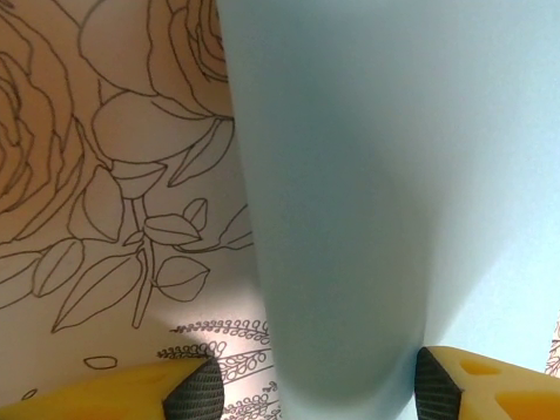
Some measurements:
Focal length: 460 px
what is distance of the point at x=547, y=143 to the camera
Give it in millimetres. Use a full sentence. The point at x=547, y=143 lies at roughly 98 millimetres from the camera.
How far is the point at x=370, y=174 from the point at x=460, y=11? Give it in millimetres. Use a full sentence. Between the point at x=370, y=174 and the point at x=460, y=11, the distance is 32 millimetres.
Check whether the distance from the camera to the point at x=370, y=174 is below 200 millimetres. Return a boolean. True
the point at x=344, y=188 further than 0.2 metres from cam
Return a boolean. False
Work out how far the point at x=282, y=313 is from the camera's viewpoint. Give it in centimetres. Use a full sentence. The point at x=282, y=313 appears at a camera distance of 9.1 centimetres.
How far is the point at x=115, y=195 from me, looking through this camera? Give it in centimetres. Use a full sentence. Relative to the camera, the point at x=115, y=195 sits at a depth of 7.0 centimetres.
